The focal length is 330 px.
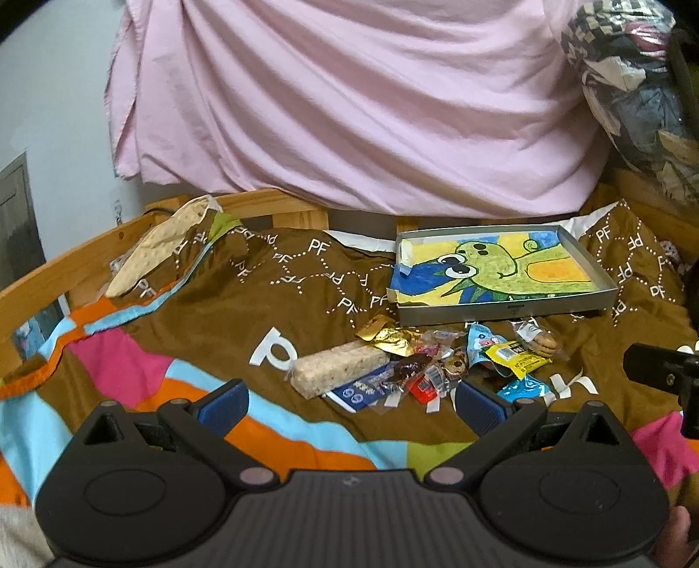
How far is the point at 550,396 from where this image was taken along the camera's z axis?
281mm

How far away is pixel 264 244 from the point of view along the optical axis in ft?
1.834

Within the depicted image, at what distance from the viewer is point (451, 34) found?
1.623 feet

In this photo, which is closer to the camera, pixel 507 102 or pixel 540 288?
pixel 540 288

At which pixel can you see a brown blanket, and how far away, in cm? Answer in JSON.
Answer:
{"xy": [245, 306], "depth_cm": 40.7}

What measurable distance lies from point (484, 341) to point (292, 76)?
0.572 meters

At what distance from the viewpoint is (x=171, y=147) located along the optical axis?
1.844 feet

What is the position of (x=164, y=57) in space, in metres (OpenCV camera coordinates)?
(-0.411, -0.535, 0.458)

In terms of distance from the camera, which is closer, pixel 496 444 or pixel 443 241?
pixel 496 444

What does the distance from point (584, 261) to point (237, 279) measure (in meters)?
0.599

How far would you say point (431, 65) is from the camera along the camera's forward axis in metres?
0.531

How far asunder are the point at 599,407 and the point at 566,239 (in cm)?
59.7

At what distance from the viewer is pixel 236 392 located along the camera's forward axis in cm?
12.5

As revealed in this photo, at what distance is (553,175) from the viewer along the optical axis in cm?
57.8

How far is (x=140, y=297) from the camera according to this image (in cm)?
36.9

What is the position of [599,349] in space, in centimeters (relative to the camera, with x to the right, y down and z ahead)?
(31.1, 5.8, 31.8)

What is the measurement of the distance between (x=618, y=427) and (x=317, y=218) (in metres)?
0.646

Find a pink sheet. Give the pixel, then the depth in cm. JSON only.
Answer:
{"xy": [350, 109], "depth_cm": 53.8}

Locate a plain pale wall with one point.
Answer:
(53, 109)

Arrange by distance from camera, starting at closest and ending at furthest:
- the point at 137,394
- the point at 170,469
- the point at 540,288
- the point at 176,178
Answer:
the point at 170,469 < the point at 137,394 < the point at 540,288 < the point at 176,178
